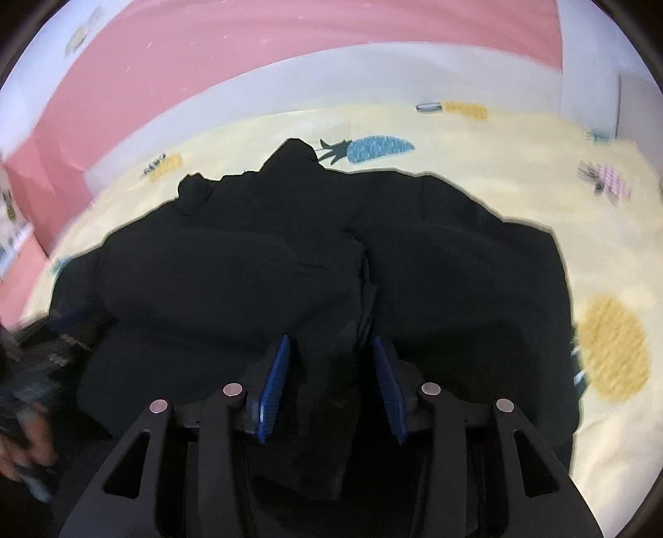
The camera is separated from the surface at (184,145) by 58.4 cm.
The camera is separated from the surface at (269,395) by 7.6 cm.
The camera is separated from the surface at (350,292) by 12.8 cm.
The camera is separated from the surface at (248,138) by 50.0 cm.
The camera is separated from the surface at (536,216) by 22.1 cm.
